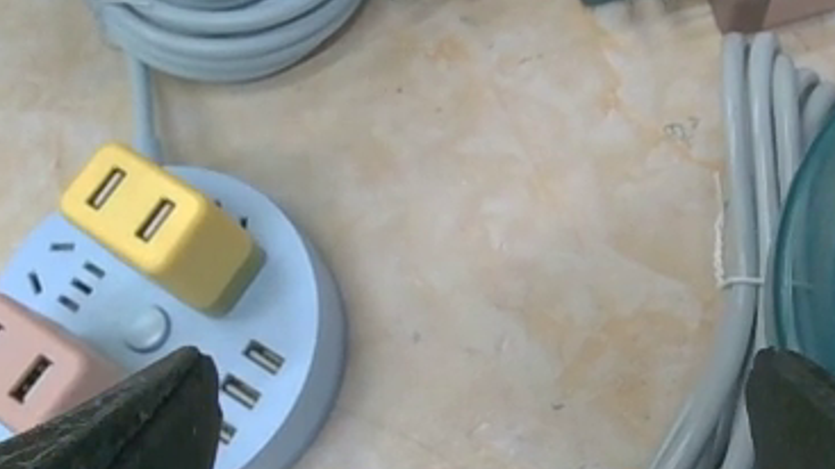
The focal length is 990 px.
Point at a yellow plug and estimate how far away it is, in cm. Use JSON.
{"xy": [142, 212], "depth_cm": 26.0}
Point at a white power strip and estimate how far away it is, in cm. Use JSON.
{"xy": [269, 342], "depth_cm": 29.1}
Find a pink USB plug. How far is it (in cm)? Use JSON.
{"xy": [7, 360], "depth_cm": 24.8}
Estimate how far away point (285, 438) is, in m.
0.288
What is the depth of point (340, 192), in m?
0.338
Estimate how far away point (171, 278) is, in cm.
26.1
